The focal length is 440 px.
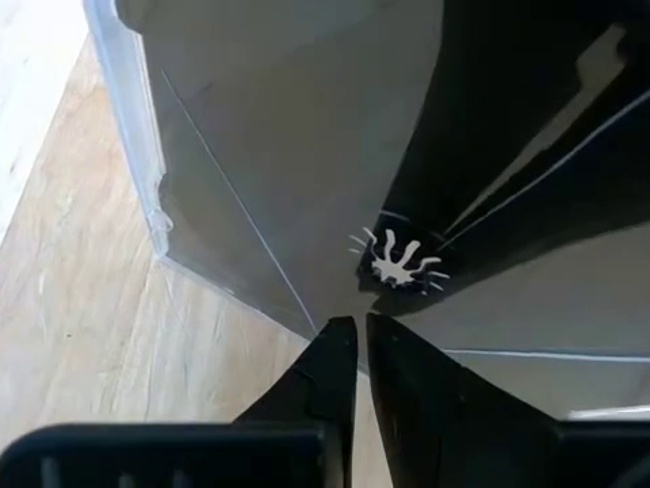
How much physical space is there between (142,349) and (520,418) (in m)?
0.115

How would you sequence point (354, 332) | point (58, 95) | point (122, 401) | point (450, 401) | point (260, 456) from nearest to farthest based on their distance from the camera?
point (260, 456)
point (450, 401)
point (354, 332)
point (122, 401)
point (58, 95)

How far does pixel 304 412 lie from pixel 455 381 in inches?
1.00

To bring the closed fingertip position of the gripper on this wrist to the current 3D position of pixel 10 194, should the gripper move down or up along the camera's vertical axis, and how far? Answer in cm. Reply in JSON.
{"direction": "up", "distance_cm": 3.7}

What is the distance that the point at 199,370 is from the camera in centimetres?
13.7

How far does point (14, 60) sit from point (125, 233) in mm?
85

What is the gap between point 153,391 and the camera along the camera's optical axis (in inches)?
5.21

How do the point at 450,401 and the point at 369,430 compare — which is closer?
the point at 450,401

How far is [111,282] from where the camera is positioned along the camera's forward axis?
5.57 inches

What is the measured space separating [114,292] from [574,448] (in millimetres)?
138

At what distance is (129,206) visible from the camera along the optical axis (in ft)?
0.497

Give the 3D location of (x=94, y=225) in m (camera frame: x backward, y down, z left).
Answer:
(-0.147, -0.006, 0.078)

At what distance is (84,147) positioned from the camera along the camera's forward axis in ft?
0.513

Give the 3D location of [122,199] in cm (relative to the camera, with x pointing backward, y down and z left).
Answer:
(-15.2, -1.5, 7.1)

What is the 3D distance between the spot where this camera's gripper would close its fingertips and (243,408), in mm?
53

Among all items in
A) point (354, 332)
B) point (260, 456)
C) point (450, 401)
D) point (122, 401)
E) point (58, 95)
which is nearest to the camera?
point (260, 456)

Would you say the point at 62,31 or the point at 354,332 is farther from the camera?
the point at 62,31

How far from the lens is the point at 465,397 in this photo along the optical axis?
6.4 cm

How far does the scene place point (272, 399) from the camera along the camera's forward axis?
64mm

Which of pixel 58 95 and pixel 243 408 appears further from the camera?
pixel 58 95

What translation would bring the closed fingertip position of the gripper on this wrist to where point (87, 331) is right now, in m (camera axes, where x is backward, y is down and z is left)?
(-0.025, 0.007, 0.083)

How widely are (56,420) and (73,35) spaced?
5.70 inches

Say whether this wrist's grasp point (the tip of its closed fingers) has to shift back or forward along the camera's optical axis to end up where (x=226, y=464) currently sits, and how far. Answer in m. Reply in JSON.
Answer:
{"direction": "back", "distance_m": 0.074}

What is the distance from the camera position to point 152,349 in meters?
0.137

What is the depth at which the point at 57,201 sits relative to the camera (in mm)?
148

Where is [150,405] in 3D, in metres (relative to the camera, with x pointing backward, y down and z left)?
(-0.131, 0.049, 0.053)
